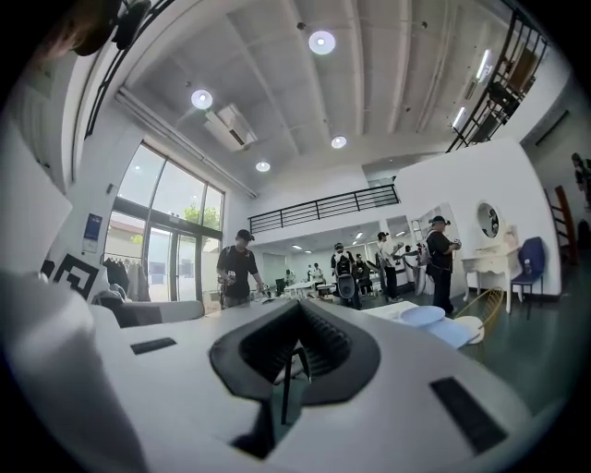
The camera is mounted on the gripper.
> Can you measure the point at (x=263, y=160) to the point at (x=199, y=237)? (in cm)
Approx. 420.3 cm.
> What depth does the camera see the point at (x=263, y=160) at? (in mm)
Approx. 5723 mm.
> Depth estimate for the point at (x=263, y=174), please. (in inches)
Approx. 252.5 in.
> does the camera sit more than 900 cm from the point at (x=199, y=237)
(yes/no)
No.
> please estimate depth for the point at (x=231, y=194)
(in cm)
Approx. 516.7 cm.
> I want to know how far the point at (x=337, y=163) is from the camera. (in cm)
Approx. 543.9 cm.
